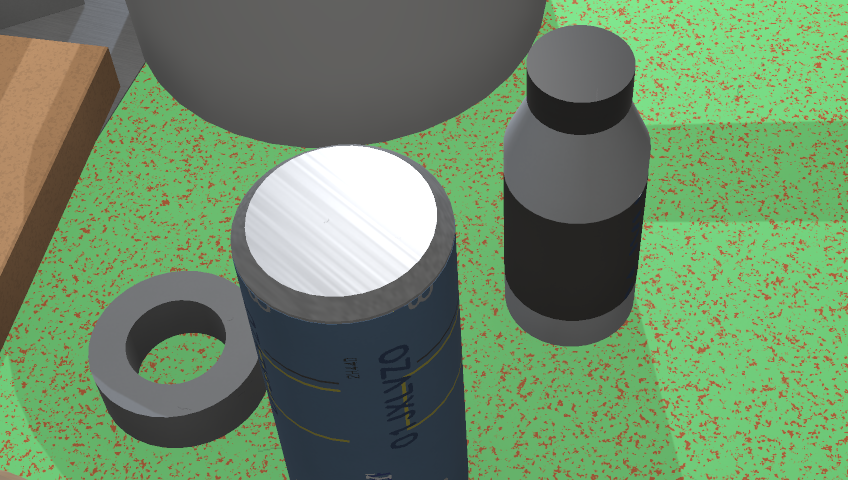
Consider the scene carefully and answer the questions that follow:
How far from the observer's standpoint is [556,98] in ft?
1.276

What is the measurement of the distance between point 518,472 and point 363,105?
0.146 m

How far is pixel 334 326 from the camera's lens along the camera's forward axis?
0.324 metres

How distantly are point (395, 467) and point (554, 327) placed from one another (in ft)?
0.337

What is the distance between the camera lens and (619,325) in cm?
47.1

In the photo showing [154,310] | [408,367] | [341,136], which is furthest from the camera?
[341,136]

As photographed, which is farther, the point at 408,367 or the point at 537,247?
the point at 537,247

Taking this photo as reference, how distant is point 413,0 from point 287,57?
0.048 m

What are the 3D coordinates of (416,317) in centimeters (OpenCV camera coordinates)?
(-0.2, 1.8, 33.2)

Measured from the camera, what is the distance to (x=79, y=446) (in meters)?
0.456

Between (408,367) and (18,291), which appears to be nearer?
(408,367)

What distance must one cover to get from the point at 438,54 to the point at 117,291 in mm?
138

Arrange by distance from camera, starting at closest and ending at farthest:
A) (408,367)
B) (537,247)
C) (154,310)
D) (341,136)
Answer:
(408,367)
(537,247)
(154,310)
(341,136)

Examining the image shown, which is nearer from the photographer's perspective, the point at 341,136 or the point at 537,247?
the point at 537,247

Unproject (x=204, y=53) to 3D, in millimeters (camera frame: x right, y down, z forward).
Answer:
(-77, -65, 502)

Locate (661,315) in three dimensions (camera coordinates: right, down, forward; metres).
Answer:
(0.079, 0.025, 0.475)

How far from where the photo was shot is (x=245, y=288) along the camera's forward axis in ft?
1.092

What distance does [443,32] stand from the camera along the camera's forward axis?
1.624ft

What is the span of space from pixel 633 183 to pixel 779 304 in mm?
92

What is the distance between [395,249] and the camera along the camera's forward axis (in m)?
0.329

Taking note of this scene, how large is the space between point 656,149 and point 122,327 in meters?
0.200

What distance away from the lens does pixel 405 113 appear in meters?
0.519

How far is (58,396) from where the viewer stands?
46.8 cm
